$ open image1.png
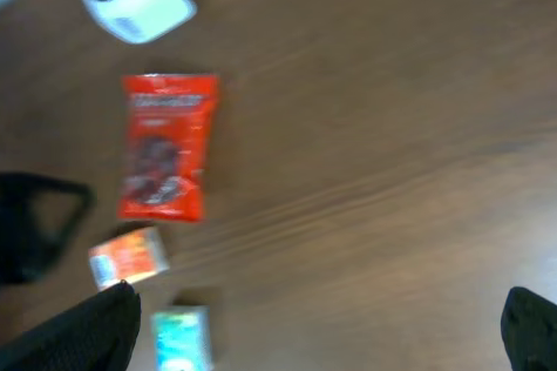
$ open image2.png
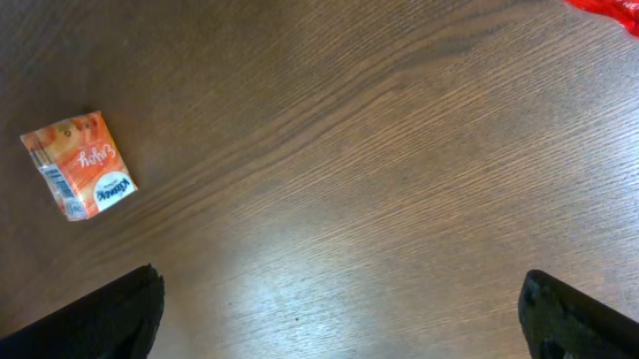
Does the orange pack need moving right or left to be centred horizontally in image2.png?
Right.
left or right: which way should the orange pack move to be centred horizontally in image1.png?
Right.
